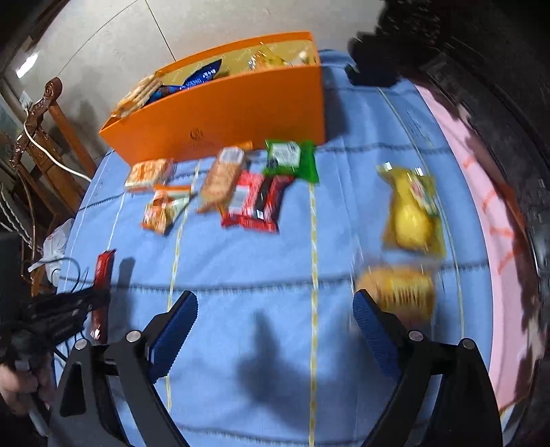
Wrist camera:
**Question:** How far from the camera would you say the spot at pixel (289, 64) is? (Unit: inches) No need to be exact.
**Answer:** That's 8 inches.

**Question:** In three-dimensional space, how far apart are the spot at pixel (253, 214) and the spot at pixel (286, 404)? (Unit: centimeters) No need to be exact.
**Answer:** roughly 19 centimeters

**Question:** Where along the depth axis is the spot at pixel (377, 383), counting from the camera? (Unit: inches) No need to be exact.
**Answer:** It's 5 inches away.

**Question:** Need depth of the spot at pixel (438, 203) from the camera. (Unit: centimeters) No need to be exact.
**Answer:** It's roughly 19 centimeters from the lens.

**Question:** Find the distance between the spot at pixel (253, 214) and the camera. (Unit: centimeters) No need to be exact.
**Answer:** It's about 21 centimeters away.

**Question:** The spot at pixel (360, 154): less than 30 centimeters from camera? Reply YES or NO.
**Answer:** YES

